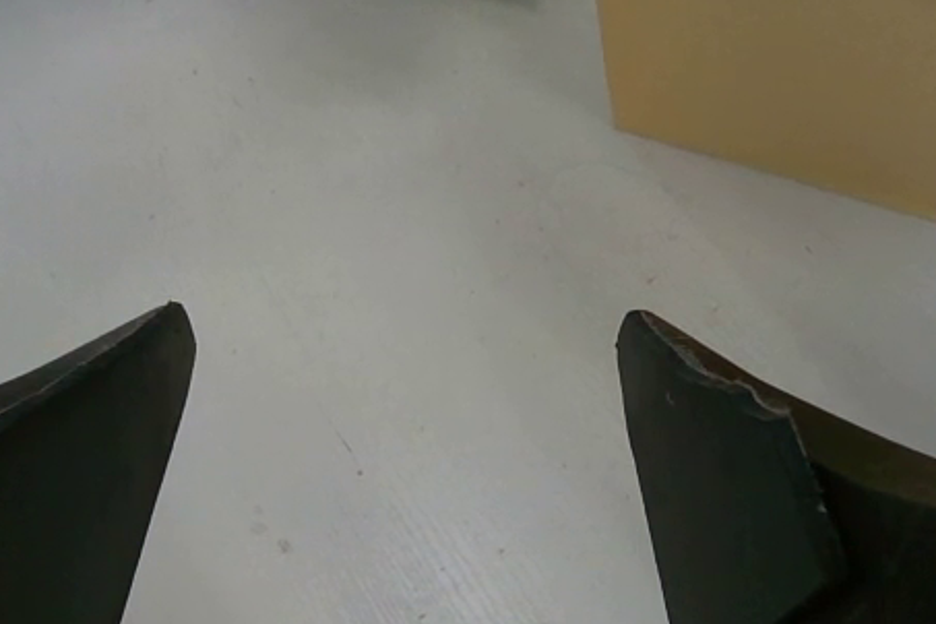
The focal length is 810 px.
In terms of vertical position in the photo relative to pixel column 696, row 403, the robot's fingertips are further up.
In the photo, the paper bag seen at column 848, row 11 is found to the right of the gripper.
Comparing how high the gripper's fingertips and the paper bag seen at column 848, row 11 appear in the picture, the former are lower.
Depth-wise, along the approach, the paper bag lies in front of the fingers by 12.3 centimetres.
